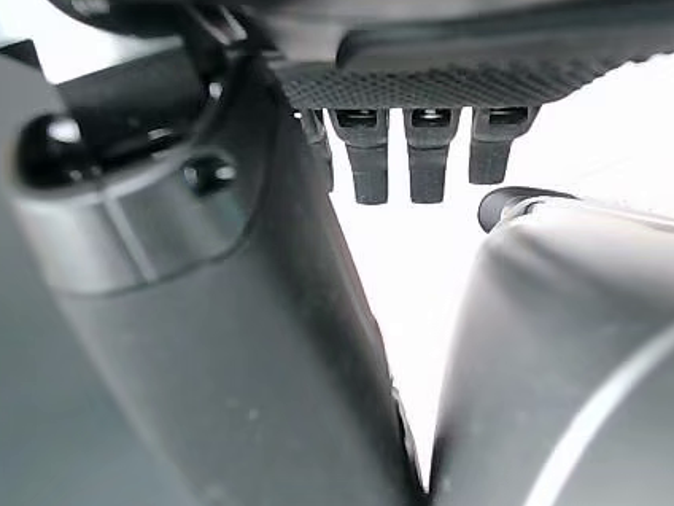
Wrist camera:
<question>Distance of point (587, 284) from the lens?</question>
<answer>Its depth is about 7.9 cm.</answer>
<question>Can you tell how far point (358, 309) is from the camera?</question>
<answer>The depth is 7.4 cm.</answer>
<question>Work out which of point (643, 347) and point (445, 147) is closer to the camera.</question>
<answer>Point (643, 347) sits closer.</answer>
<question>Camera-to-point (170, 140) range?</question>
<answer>5.8 cm or so.</answer>
